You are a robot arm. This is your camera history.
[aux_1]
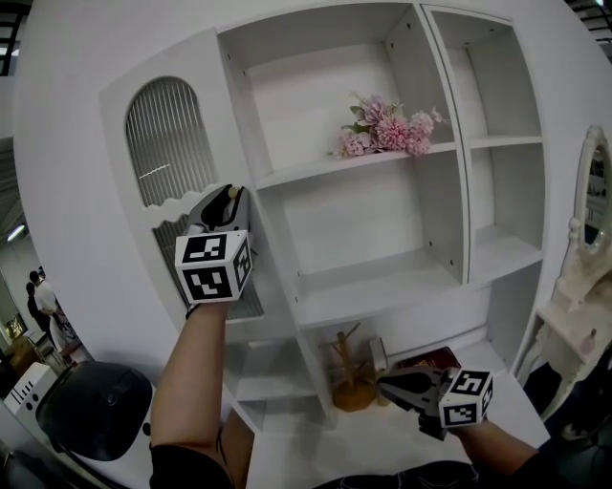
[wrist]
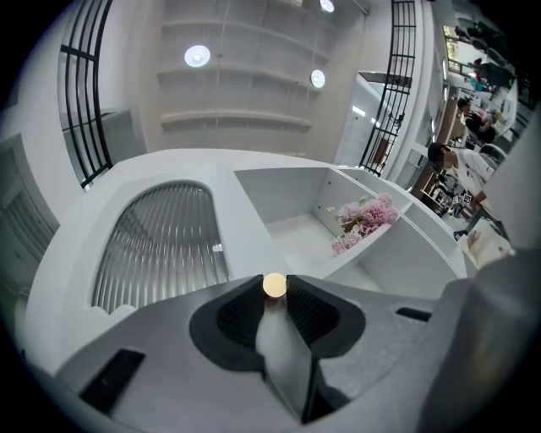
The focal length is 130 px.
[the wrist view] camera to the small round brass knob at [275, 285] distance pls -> ~0.11 metres
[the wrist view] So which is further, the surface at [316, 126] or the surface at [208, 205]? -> the surface at [316, 126]
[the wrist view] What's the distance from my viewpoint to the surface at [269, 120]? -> ~3.99 metres
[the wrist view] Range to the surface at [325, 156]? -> ~5.04 metres
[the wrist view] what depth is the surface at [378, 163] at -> ~3.17 metres
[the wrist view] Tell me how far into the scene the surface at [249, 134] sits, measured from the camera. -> ~4.05 metres
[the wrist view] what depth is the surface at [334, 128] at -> ~4.18 metres
